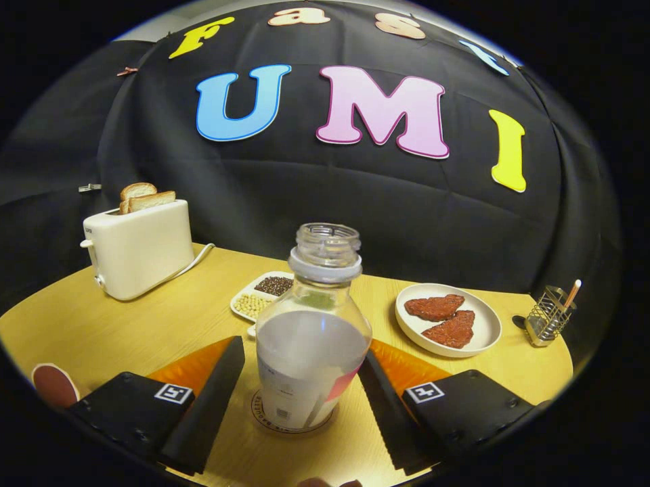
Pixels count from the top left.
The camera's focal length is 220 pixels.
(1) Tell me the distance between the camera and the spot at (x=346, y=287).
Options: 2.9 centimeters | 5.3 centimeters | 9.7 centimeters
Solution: 9.7 centimeters
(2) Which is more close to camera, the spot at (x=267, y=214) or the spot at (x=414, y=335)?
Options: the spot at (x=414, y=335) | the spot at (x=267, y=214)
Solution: the spot at (x=414, y=335)
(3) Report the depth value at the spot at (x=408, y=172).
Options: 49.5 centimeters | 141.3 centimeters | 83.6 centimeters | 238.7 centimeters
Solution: 49.5 centimeters
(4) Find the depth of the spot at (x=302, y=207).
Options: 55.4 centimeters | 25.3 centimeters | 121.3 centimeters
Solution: 55.4 centimeters
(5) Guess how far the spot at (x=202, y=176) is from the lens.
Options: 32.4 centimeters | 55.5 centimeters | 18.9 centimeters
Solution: 55.5 centimeters
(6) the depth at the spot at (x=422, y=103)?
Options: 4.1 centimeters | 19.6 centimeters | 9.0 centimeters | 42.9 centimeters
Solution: 42.9 centimeters
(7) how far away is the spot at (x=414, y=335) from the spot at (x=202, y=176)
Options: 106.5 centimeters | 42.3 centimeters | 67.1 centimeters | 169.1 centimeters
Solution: 67.1 centimeters
